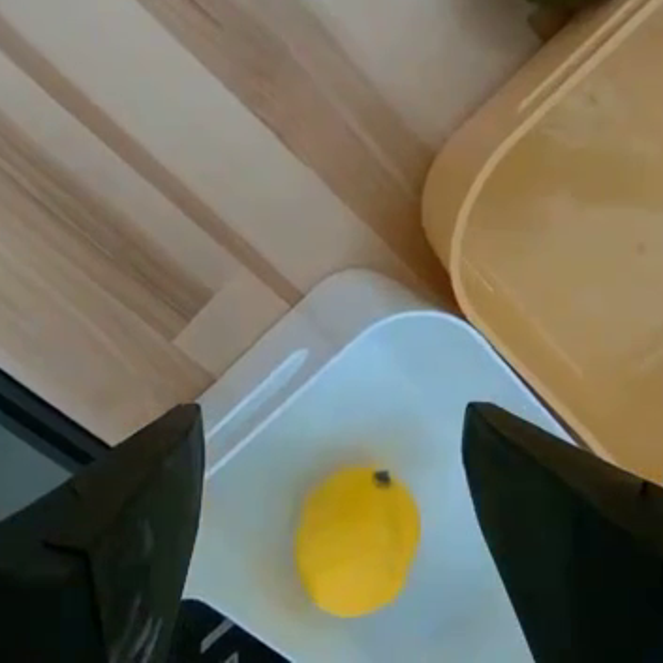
> sideways + vertical offset from gripper axis to the yellow lemon at (355, 538)
19 mm right, 108 mm down
> can u tell if the white basket at (423, 363) is left or right of gripper
Right
> After a 60 mm push forward along its pointing axis, is the end effector still shy of the white basket at (423, 363)?
Yes
